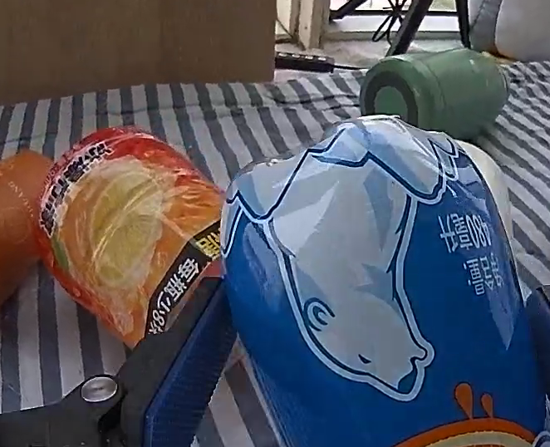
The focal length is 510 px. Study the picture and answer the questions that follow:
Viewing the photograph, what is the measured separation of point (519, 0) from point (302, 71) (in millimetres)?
283

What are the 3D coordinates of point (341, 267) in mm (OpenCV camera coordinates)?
(11, 8, 90)

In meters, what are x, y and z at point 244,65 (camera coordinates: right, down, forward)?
(-0.031, -0.147, 0.467)

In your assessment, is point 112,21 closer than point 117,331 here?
No

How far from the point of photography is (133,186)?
0.651 feet

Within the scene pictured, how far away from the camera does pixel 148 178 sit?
0.202m

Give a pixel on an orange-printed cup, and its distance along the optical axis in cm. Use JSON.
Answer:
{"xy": [121, 228], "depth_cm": 18.9}

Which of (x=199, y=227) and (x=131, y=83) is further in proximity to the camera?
(x=131, y=83)

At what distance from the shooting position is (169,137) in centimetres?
37.0

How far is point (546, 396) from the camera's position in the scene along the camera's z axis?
0.297 feet

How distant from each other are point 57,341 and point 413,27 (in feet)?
1.397

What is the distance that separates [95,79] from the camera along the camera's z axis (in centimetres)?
43.5

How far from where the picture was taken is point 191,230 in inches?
7.27

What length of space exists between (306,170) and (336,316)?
1.18 inches

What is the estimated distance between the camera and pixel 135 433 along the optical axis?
0.245 feet

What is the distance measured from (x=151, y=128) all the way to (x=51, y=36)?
0.462 feet

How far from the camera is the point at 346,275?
89 mm

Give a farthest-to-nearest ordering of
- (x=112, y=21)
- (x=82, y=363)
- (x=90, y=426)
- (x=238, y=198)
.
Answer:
(x=112, y=21) > (x=82, y=363) > (x=238, y=198) > (x=90, y=426)
